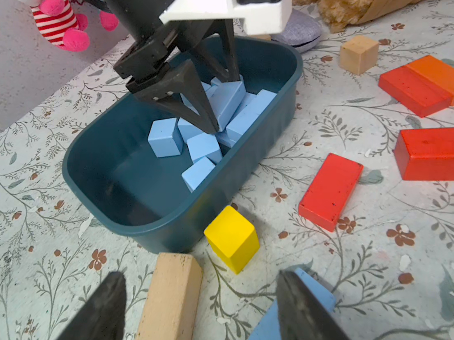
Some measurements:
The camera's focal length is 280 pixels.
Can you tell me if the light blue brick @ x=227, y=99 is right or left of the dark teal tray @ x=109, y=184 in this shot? right
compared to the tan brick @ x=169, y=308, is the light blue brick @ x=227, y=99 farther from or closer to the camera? farther
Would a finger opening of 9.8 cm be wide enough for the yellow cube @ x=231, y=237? yes
